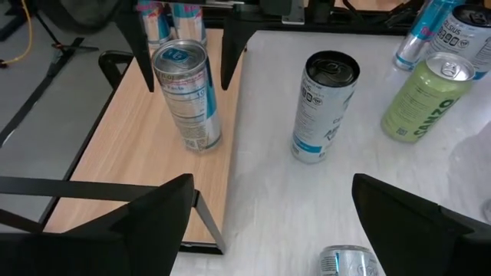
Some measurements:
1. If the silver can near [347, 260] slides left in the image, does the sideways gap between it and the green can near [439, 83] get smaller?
No.
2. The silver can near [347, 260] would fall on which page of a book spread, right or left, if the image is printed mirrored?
Left.
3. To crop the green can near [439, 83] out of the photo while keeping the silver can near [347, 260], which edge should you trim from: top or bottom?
Top.
